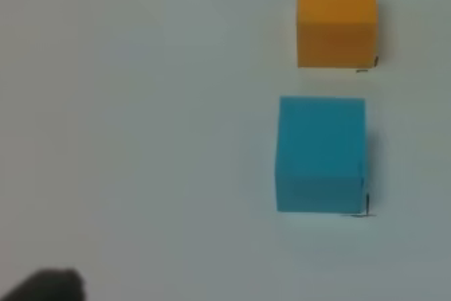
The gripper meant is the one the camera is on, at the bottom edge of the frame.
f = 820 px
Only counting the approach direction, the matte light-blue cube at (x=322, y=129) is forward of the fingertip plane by 23.8 centimetres.
